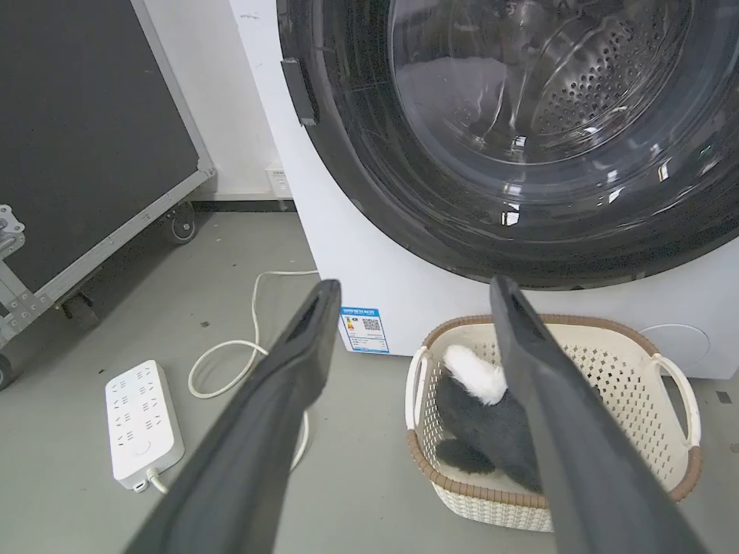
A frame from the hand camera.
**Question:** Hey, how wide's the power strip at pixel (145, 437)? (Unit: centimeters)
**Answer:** Something like 11.0 centimeters.

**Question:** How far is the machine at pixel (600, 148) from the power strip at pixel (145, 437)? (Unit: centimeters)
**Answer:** My estimate is 76.5 centimeters.

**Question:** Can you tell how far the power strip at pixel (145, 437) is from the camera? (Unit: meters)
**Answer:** About 0.577 meters.

